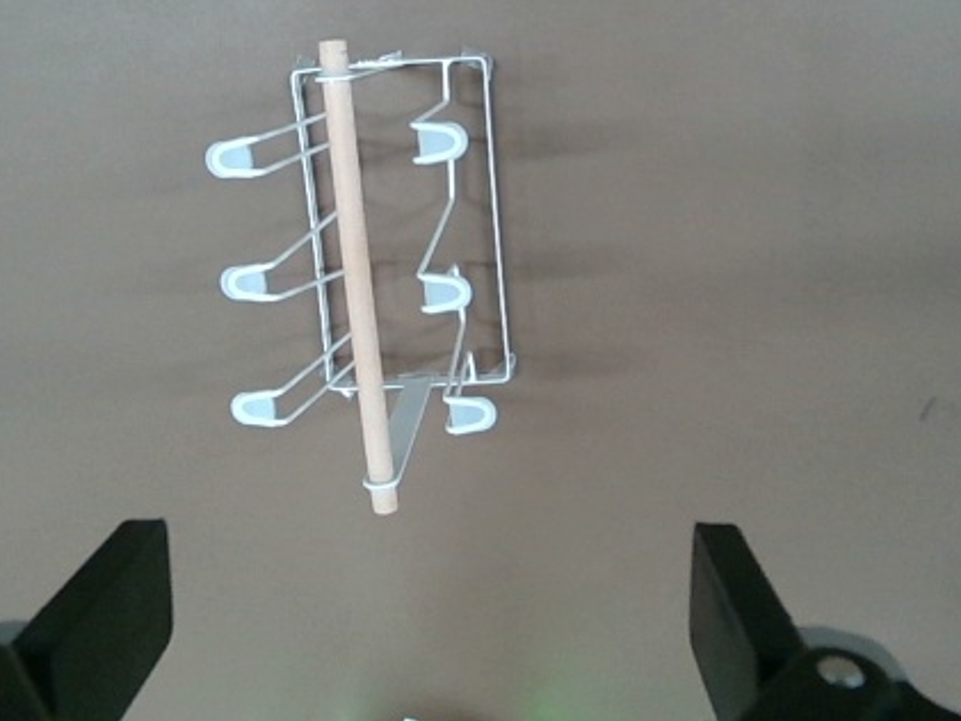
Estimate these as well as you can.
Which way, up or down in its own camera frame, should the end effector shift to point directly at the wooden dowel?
Up.
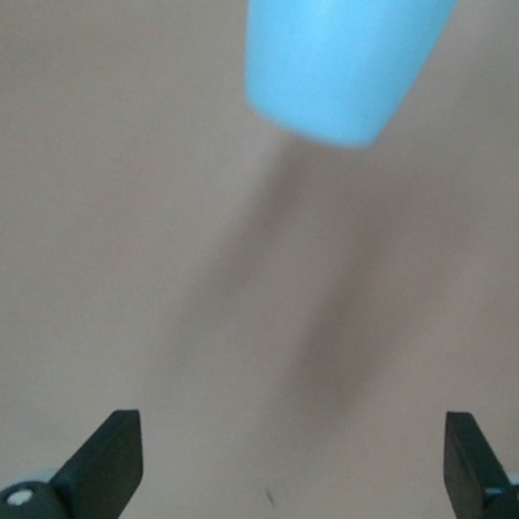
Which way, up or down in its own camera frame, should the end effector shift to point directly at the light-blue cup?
Up.
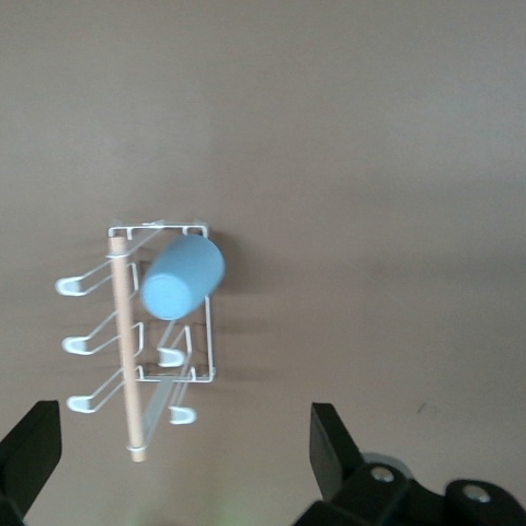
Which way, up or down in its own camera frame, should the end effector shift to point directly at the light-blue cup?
Up.
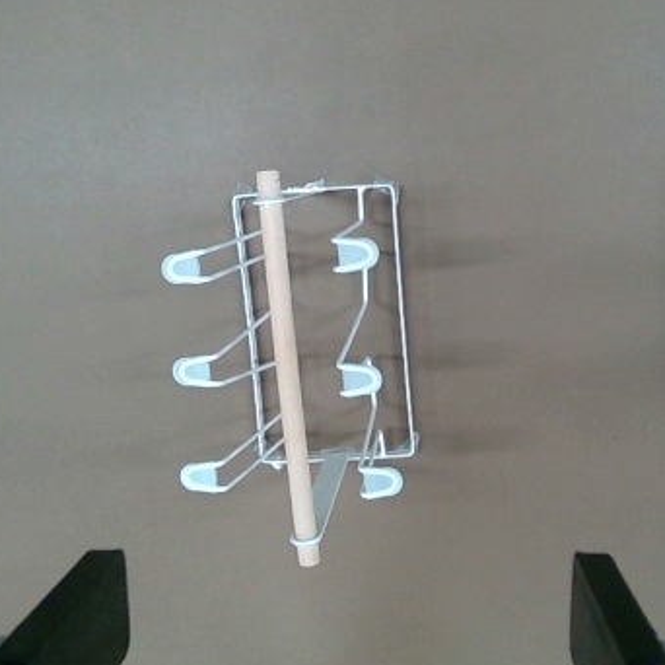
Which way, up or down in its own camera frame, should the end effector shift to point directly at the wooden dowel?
Up.
